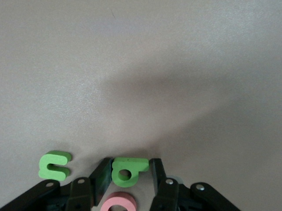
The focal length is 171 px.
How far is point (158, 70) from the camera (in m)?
0.15
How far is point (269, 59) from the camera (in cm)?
14.8
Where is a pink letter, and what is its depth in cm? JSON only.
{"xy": [119, 202], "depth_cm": 15.1}
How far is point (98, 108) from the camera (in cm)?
15.0
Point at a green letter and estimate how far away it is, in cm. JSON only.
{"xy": [132, 164], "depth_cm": 14.8}
